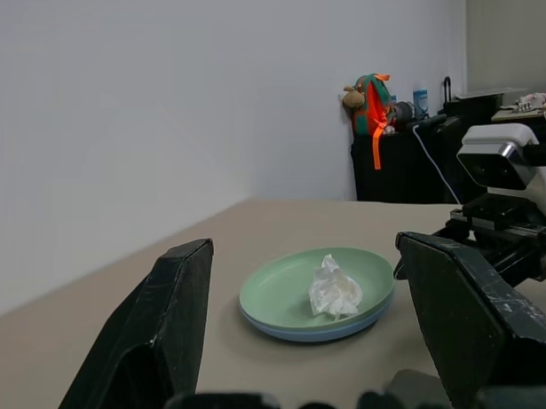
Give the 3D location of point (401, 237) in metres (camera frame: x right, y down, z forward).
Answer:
(0.038, 0.010, 0.105)

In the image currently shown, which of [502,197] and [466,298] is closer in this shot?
[466,298]

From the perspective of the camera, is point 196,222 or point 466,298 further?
point 196,222

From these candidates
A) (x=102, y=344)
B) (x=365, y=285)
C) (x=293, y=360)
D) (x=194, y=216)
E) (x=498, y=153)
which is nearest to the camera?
(x=102, y=344)

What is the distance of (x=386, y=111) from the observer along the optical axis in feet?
3.954

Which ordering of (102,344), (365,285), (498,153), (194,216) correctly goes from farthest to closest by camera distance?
(194,216), (365,285), (498,153), (102,344)

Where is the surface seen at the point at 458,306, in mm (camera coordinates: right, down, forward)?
(38, 21, 72)

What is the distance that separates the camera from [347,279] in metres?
0.402

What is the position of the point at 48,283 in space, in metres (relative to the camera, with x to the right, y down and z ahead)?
(-0.407, 0.143, 0.624)

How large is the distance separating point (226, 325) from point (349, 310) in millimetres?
142

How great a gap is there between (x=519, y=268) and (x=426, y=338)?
0.709 feet

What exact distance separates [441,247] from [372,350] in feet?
0.913

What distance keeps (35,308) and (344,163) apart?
1024 millimetres

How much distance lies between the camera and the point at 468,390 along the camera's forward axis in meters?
0.069

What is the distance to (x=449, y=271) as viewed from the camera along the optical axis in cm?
7.6

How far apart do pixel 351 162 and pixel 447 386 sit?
50.06 inches

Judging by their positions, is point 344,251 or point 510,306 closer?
point 510,306

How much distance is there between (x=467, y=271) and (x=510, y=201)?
25.0 cm

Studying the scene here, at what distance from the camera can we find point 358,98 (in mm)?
1194

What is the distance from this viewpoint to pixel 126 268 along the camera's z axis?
625 mm

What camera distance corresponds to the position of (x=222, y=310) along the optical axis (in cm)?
44.0

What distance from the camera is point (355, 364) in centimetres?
31.1

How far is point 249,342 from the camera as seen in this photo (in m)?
0.368
